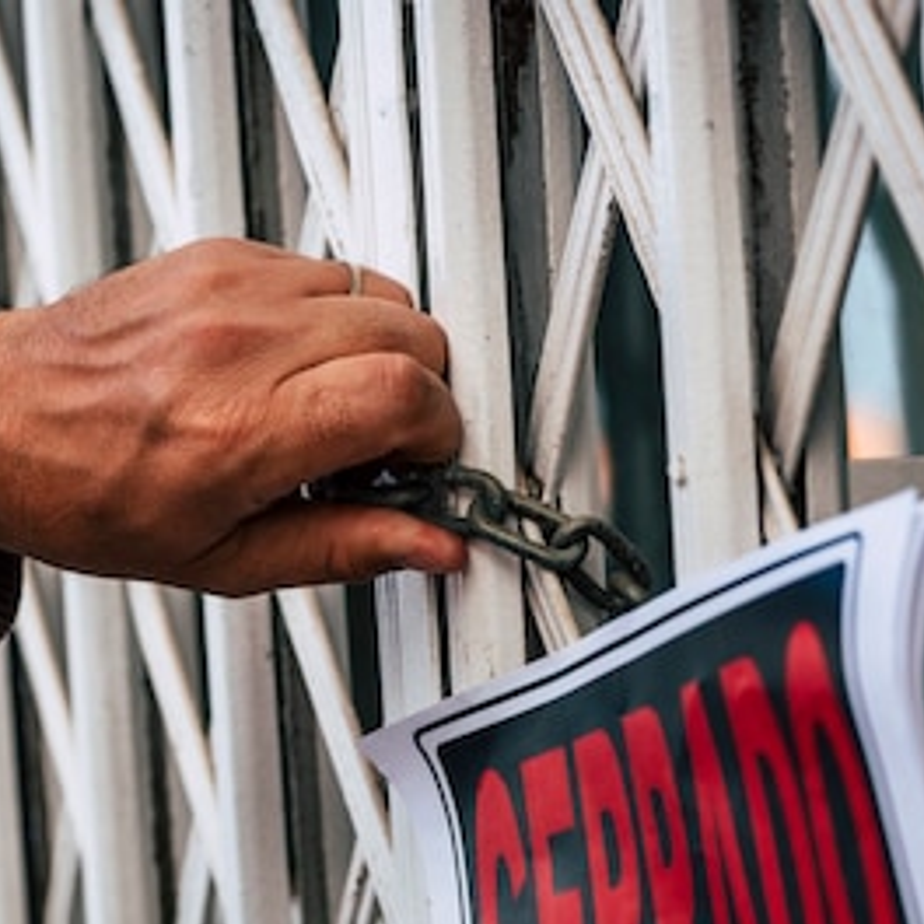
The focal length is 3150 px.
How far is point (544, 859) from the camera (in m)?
0.656
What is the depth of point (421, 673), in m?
0.702
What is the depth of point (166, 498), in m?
0.661
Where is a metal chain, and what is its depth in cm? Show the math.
Position in the image: (505, 526)
Endpoints: (309, 484), (649, 579)
Size in the image = sqrt((649 - 309)^2 + (579 - 484)^2) = 353 px
True size ≈ 7.5 cm
Distance from the camera = focal length * true size / size in the image = 3150 * 7.5 / 353 = 66.9 cm
